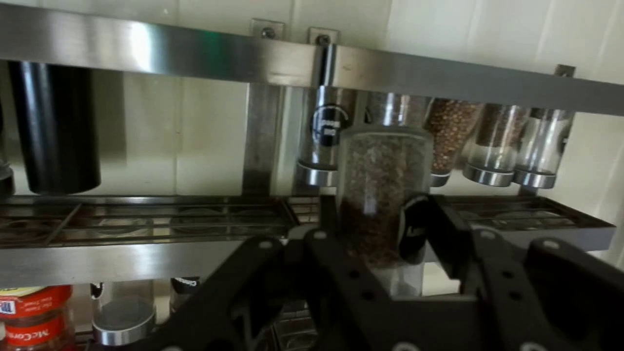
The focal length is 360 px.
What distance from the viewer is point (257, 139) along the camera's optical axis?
0.30 metres

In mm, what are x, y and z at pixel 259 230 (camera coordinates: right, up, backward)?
(-41, -40, -269)

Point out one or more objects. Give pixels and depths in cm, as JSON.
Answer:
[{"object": "spice bottle", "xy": [377, 171], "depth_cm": 14.9}, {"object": "red-trimmed container", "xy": [35, 332], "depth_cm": 25.4}]

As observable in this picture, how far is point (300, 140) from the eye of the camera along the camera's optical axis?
279mm

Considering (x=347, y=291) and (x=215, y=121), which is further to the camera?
(x=215, y=121)

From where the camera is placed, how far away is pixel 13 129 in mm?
219

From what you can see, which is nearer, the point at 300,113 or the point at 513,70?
the point at 513,70

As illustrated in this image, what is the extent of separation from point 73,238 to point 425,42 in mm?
309

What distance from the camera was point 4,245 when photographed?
21.2 cm

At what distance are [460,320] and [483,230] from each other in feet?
0.16

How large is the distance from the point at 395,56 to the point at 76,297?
0.31 meters

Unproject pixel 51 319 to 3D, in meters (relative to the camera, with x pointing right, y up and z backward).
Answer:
(-0.191, -0.104, -0.261)

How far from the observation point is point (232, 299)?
0.302ft

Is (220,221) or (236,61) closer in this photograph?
(236,61)

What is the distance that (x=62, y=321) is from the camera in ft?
0.89

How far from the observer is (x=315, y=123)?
0.26 metres

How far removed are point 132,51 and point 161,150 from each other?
0.376 feet

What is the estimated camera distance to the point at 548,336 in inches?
2.86
